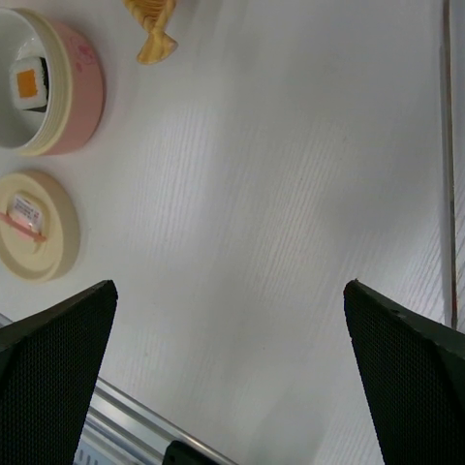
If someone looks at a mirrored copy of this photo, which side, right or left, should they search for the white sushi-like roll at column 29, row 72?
Right
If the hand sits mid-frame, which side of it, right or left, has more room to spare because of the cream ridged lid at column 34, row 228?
Right
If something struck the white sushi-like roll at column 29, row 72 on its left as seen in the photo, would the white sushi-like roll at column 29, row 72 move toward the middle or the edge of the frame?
The middle
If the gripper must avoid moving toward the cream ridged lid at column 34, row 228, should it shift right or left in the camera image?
Right
